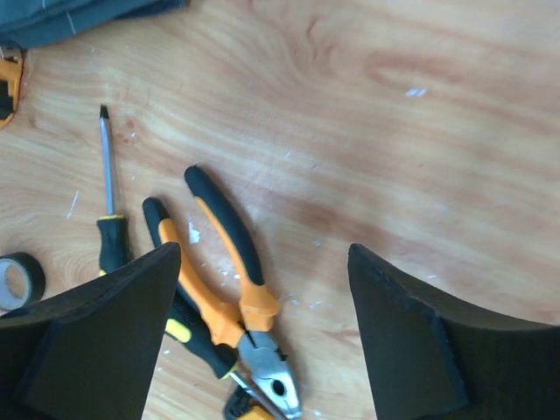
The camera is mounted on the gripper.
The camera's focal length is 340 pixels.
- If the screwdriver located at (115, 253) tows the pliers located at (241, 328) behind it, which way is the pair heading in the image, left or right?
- left
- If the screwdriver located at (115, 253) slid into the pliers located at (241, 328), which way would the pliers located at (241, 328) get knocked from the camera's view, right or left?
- right
